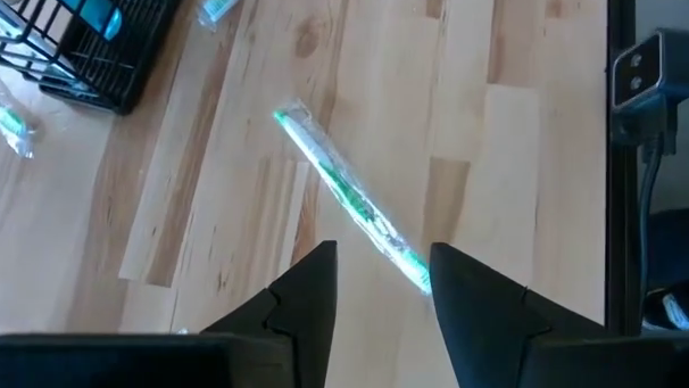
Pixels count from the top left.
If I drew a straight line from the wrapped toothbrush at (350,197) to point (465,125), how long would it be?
Going straight from the wrapped toothbrush at (350,197) to point (465,125) covers 10.9 centimeters.
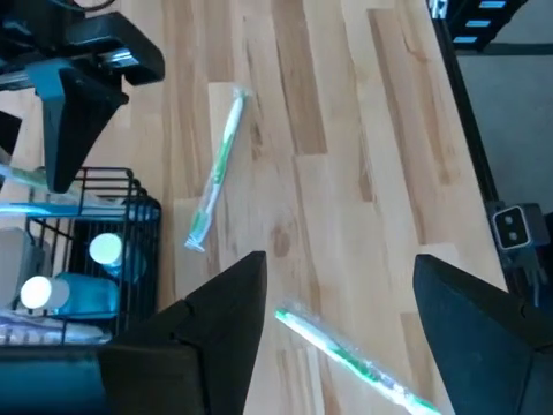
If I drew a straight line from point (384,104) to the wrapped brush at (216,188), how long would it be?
Going straight from point (384,104) to the wrapped brush at (216,188) covers 23.5 centimeters.
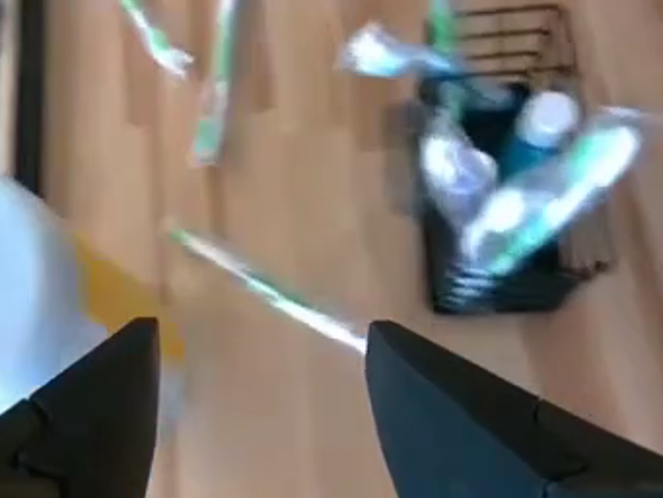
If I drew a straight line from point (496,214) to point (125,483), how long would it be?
Going straight from point (496,214) to point (125,483) covers 21.9 centimeters.
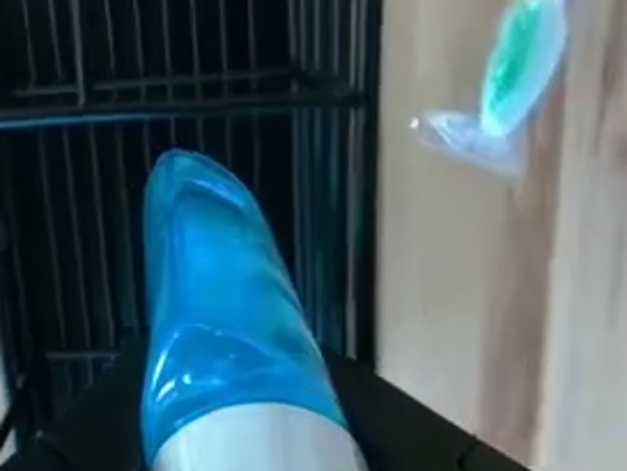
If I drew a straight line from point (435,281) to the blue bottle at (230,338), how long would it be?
Going straight from point (435,281) to the blue bottle at (230,338) covers 13.2 centimeters.
